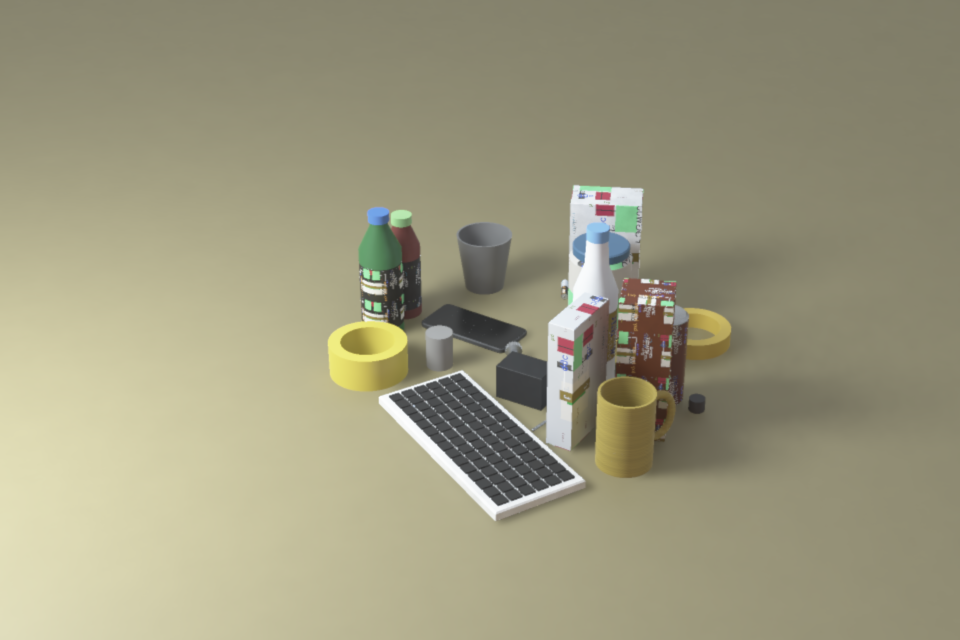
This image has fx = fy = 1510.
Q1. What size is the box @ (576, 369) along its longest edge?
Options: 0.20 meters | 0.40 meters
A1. 0.20 meters

